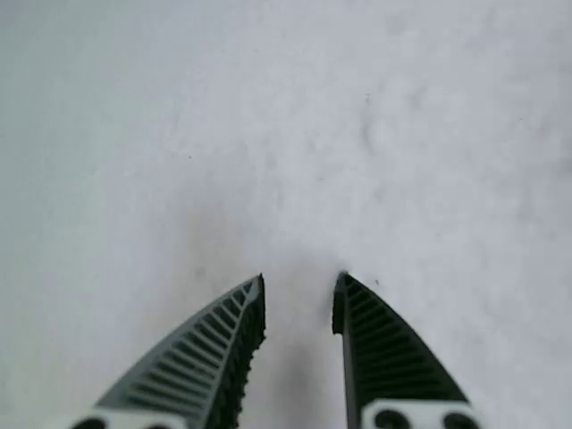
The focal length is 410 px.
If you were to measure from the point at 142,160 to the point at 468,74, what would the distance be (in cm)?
14.5

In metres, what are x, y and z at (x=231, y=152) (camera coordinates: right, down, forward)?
(-0.020, -0.025, 0.179)

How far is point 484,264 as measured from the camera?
137mm

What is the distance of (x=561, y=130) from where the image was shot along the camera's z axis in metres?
0.139

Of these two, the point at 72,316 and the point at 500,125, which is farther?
the point at 72,316

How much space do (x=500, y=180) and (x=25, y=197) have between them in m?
0.224

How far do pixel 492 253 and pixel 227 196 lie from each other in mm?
103

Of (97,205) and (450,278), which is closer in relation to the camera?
(450,278)

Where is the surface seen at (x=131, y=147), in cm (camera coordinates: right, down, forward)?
(-7.1, -3.0, 19.9)

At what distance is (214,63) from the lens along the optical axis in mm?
194

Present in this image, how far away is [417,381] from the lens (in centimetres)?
8.6

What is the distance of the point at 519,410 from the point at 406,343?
0.059 metres

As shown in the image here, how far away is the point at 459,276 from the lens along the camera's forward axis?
13.8 centimetres

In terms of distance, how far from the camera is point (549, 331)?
0.126 metres

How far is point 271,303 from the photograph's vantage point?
0.516 ft

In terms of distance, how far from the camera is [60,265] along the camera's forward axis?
198 mm

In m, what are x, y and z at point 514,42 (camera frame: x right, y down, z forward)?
(0.088, -0.062, 0.151)

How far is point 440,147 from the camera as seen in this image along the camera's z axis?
0.494ft

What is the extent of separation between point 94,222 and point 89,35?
0.109 metres

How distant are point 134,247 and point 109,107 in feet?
0.252

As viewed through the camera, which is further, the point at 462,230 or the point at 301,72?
the point at 301,72
